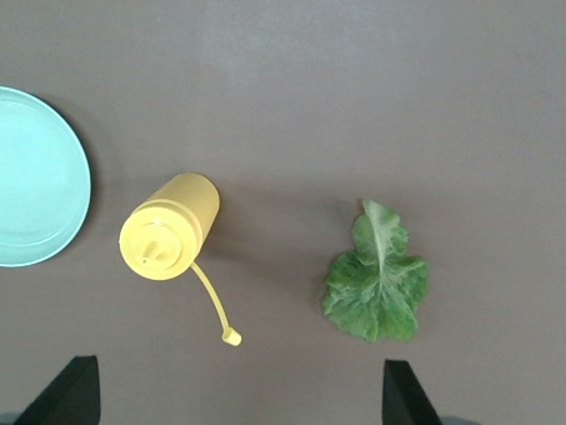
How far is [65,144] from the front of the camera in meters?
0.522

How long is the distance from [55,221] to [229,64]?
26.4 cm

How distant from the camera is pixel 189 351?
23.13 inches

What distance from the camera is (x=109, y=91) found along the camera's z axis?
51.5 centimetres

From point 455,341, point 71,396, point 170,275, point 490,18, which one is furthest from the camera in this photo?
point 455,341

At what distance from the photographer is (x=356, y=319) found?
1.847 ft

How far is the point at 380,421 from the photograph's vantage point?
0.606m

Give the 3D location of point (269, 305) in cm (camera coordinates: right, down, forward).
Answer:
(-1.6, 10.9, 57.2)

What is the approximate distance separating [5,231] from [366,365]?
45.1cm

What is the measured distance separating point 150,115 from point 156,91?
27mm

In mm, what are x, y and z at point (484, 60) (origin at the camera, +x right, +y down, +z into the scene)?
(210, -159, 498)

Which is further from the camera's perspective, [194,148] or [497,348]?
[497,348]

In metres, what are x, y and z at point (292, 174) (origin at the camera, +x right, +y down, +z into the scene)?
(0.011, -0.042, 0.533)

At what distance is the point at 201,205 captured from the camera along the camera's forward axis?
0.428m

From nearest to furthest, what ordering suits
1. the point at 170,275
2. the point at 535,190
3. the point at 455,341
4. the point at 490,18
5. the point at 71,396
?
the point at 71,396
the point at 170,275
the point at 490,18
the point at 535,190
the point at 455,341

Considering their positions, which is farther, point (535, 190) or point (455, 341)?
point (455, 341)

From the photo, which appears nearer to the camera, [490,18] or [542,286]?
[490,18]

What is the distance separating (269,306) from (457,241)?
0.749 ft

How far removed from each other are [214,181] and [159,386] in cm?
26.8

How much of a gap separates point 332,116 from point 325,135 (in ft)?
0.071

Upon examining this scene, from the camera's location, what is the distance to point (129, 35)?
50.0cm

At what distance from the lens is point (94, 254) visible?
56.0 centimetres

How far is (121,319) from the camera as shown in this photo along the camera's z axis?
0.579m
